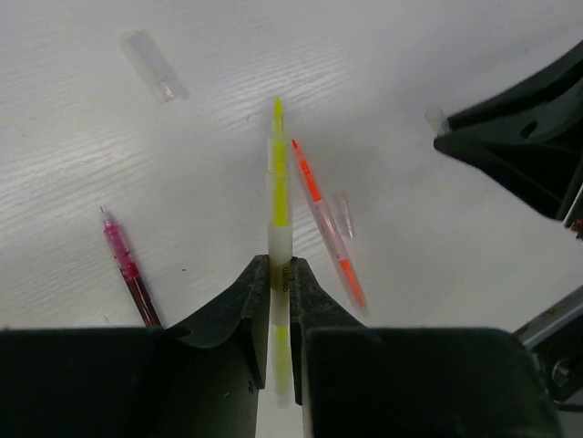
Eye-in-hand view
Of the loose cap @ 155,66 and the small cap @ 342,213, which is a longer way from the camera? The small cap, I'd say.
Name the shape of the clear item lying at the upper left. Short, narrow tube
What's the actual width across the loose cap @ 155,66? My estimate is 1.9 centimeters.
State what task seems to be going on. Putting caps on pens
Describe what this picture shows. A black gripper holds a yellow-tipped pen over a pale surface where an orange pen, a dark pink pen and clear caps lie, while another black gripper at the right holds a small pale piece.
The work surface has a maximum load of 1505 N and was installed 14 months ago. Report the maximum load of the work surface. The maximum load of the work surface is 1505 N.
